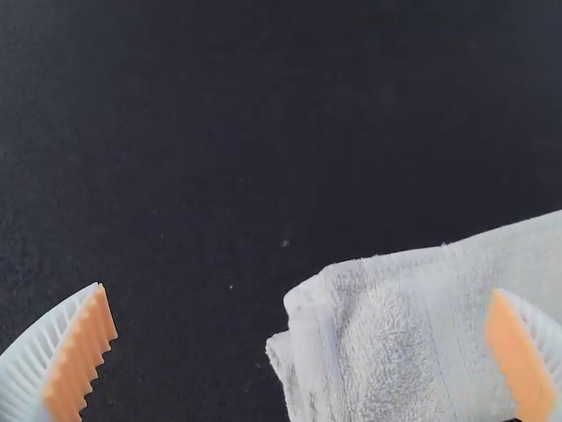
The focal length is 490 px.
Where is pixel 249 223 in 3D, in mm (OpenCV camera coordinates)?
(-17, 6, 257)

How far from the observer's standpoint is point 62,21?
322 millimetres

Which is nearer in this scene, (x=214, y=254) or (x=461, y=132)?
(x=214, y=254)

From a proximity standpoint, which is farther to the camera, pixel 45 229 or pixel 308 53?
pixel 308 53

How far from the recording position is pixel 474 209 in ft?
0.884

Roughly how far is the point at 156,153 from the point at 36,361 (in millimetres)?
193

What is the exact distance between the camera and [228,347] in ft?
0.749

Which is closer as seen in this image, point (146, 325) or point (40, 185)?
point (146, 325)

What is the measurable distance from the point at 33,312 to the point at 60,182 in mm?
79

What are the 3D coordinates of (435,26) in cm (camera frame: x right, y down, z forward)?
(11.7, -14.3, 33.8)

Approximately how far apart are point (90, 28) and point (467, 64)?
0.282m

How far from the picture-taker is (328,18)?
33.1cm

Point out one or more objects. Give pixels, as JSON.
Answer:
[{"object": "towel", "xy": [397, 335]}]

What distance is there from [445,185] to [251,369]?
0.152 meters

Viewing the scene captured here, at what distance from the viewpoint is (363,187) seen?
0.271 metres

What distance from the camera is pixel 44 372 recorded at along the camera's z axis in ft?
0.294

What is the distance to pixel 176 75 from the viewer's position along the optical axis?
0.298m

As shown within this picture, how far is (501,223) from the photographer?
26.7cm
